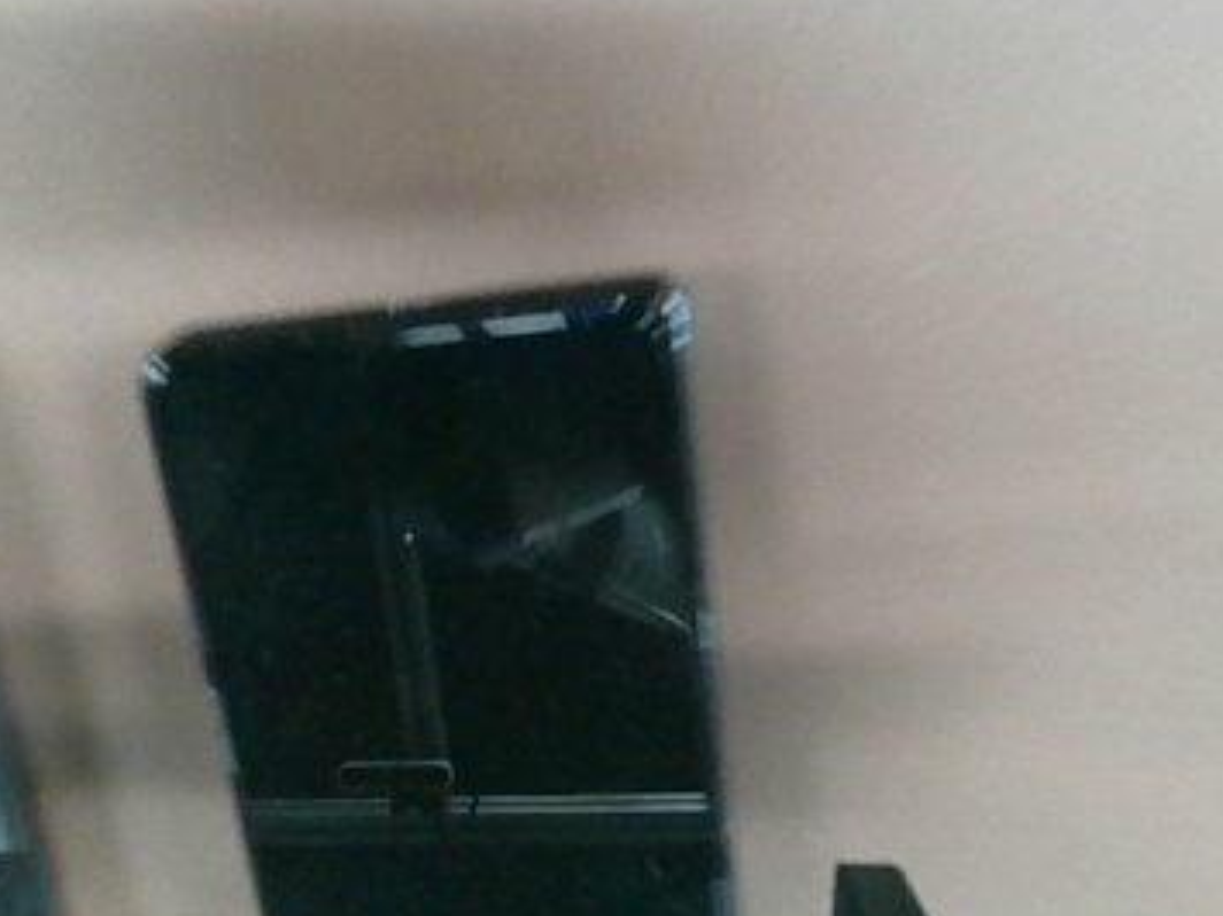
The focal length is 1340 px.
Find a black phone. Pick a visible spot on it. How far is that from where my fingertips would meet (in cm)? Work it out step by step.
Where the fingertips would meet: pixel (455, 893), depth ≈ 16.4 cm
Black phone: pixel (439, 532), depth ≈ 16.9 cm
Forward = object depth - fingertip depth = 16.9 - 16.4 = 0.5 cm
Right of the fingertips ≈ -0.2 cm
Down from the fingertips ≈ -4.4 cm
Straight-line distance = sqrt(forward^2 + right^2 + down^2) = sqrt(0.5^2 + (-0.2)^2 + (-4.4)^2) = 4.4 cm
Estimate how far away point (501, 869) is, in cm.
18.5
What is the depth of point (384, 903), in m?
0.187
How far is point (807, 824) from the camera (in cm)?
20.1
